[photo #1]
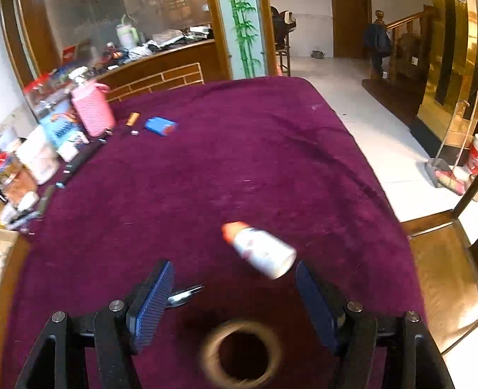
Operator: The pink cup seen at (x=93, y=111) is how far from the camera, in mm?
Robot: approximately 410 mm
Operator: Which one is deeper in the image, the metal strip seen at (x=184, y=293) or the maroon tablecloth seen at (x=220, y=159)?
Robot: the maroon tablecloth
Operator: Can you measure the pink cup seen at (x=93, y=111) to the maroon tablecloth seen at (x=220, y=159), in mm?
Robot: approximately 370 mm
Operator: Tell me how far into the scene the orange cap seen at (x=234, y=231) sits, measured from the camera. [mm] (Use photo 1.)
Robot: approximately 203 mm
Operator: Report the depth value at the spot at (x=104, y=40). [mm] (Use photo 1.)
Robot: approximately 938 mm
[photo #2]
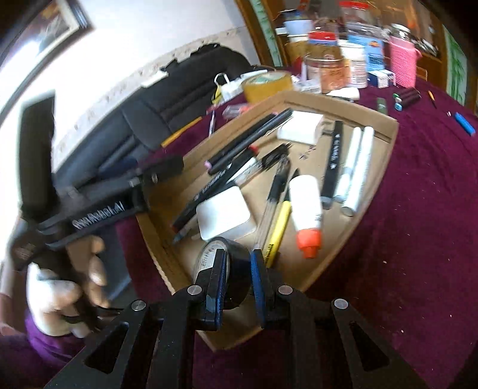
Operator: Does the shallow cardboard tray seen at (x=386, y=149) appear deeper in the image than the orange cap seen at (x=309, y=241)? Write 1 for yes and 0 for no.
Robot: 1
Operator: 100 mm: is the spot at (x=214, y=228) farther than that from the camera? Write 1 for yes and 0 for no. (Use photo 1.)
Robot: 1
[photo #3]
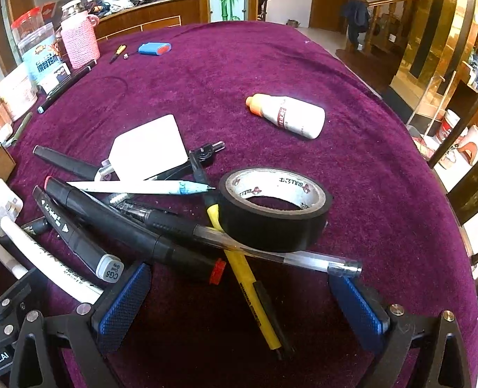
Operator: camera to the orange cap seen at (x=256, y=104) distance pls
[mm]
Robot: approximately 179 mm
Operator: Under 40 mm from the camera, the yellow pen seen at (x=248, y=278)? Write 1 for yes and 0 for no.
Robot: 0
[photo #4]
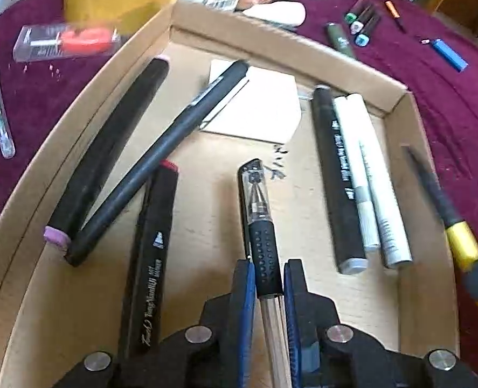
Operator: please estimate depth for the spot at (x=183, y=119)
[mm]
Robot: approximately 167 mm
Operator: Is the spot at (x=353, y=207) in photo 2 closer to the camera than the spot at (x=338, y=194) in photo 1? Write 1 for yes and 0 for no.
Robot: 1
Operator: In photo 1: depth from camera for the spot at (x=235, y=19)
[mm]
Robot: approximately 920 mm
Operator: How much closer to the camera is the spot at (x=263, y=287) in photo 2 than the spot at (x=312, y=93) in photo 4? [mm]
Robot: 167 mm
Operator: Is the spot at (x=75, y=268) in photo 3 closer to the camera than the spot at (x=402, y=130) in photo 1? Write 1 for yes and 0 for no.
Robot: 1
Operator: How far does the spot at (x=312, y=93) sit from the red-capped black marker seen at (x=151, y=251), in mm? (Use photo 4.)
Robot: approximately 175 mm
